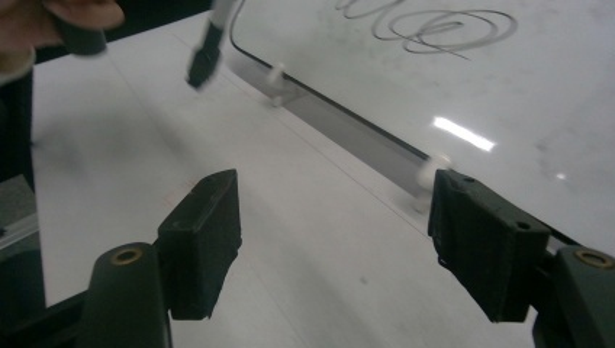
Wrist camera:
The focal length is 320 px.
Please compare the surface at 347,122 and the surface at 312,205 and say which is nearer to the camera. surface at 312,205
Depth-wise, the surface at 441,32 or the surface at 89,90: which comes first? surface at 441,32
distance camera the surface at 270,192
(in cm) 22.8
What distance separates the surface at 308,168 from the camera, in cm? 24.0
If I'm looking through this camera, how far away is the surface at 45,155, in cm? 28.8
